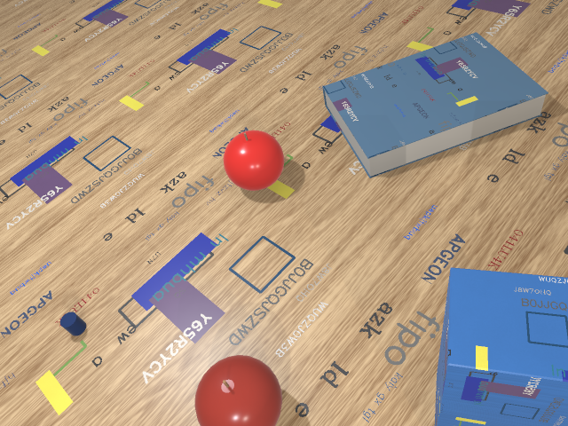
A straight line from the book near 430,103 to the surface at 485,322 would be 0.396 m long.
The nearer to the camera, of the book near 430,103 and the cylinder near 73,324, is the cylinder.
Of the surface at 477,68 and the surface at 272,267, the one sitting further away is the surface at 477,68.
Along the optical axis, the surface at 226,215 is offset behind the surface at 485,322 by 0.330 m.
